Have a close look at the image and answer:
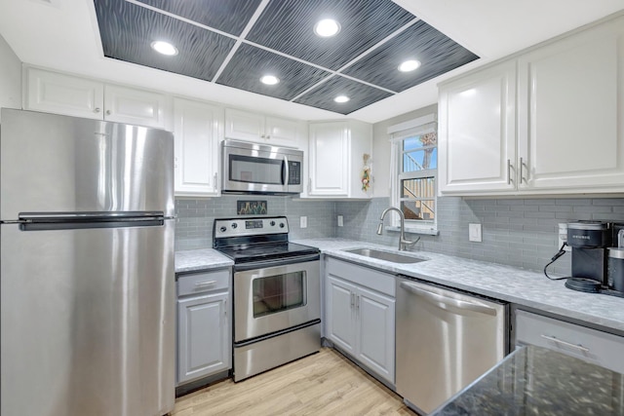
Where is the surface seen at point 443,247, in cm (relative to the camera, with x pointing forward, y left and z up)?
(225, -108, -33)

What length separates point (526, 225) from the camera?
1.75m

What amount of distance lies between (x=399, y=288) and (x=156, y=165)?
166cm

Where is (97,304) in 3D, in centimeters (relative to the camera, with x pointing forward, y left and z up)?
(140, 110, -50)

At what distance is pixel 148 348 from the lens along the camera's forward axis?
155 cm

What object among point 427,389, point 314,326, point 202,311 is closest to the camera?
point 427,389

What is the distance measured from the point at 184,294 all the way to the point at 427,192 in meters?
2.16

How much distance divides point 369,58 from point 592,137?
118 cm

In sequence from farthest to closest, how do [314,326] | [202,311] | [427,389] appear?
[314,326] > [202,311] > [427,389]

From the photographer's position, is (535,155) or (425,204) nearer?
(535,155)

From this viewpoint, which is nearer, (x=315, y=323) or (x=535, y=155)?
(x=535, y=155)

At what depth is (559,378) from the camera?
54 centimetres

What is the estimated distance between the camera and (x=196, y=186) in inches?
86.7

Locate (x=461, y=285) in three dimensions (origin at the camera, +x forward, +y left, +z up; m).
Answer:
(1.43, -0.79, -0.41)

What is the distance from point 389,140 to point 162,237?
7.23 ft

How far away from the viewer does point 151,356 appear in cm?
156

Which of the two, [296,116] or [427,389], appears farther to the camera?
[296,116]

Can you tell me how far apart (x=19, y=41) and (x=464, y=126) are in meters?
2.59

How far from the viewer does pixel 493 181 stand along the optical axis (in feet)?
5.35

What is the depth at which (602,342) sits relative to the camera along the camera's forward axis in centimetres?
103

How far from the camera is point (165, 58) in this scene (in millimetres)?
1629

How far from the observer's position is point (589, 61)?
128cm

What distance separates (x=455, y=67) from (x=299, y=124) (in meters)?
1.45
